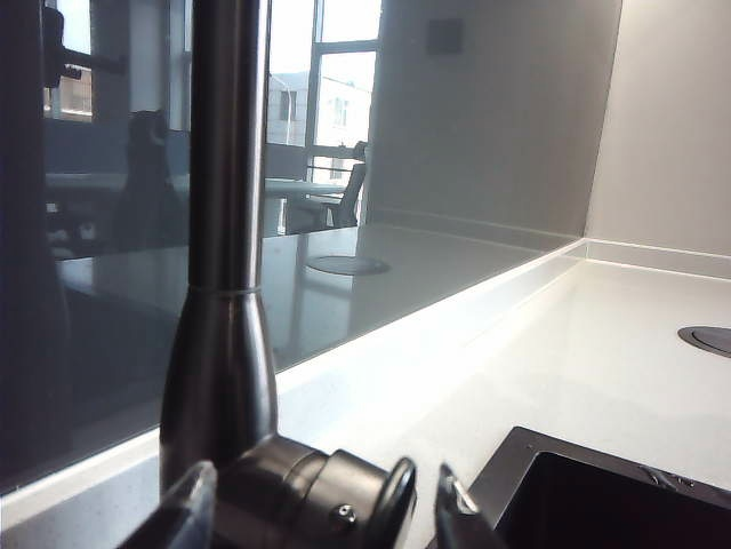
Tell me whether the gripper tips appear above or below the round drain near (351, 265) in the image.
below

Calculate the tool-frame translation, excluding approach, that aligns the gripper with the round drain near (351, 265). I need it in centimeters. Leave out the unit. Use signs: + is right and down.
(-1.3, 11.4)

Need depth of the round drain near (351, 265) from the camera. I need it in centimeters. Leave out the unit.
41.3

